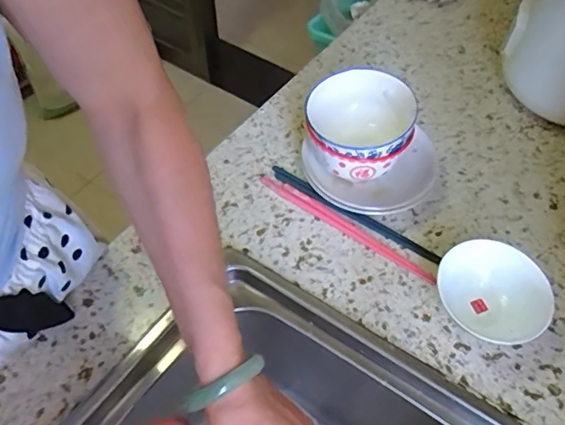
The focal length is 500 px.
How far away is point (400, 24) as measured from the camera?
0.829 m

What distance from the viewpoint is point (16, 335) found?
0.417 m

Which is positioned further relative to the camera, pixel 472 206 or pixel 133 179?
pixel 472 206

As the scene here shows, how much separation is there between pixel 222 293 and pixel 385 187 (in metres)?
0.315

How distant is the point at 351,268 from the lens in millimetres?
556

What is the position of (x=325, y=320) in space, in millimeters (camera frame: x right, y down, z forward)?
(44, 111, 517)

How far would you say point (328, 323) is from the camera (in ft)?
1.692

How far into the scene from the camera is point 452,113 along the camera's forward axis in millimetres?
709

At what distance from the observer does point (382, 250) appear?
1.867 ft

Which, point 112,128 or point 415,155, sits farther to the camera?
point 415,155

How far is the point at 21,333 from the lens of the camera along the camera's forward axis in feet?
1.387

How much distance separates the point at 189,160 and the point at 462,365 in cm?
33.3

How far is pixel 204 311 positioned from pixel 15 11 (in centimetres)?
21.7

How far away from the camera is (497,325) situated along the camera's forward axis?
0.511 m

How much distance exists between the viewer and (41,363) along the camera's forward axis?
1.617 ft

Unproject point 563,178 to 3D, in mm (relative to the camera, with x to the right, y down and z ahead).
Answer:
(370, -45, 639)

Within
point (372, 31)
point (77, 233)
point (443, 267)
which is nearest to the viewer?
point (77, 233)

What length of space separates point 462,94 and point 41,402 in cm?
65.6

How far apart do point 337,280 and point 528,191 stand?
283 mm

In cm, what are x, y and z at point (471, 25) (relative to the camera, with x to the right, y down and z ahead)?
(32.4, -32.1, 84.3)

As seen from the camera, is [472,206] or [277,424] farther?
[472,206]

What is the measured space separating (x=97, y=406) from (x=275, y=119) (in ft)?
1.345

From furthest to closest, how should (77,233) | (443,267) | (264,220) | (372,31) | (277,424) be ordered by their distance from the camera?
(372,31) > (264,220) > (443,267) > (77,233) > (277,424)
